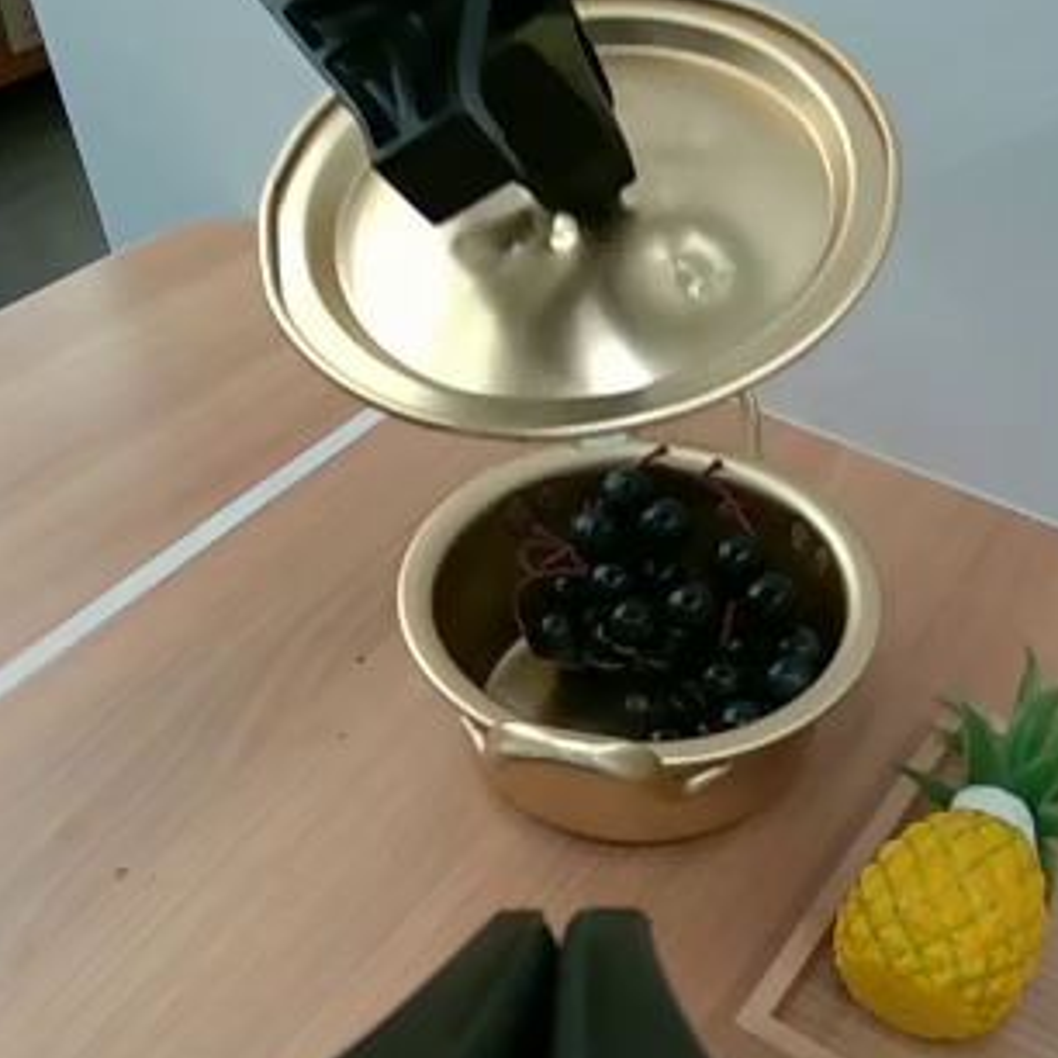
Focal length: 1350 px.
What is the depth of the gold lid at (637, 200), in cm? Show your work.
Actual size: about 17.2 cm
Opposite edges: (298, 347), (876, 98)
Size in the image = sqrt((876 - 298)^2 + (347 - 98)^2) = 629 px
Depth = focal length * actual size / size in the image = 1350 * 17.2 / 629 = 36.9 cm
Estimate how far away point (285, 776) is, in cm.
48.6
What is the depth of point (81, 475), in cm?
60.6
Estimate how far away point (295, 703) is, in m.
0.512
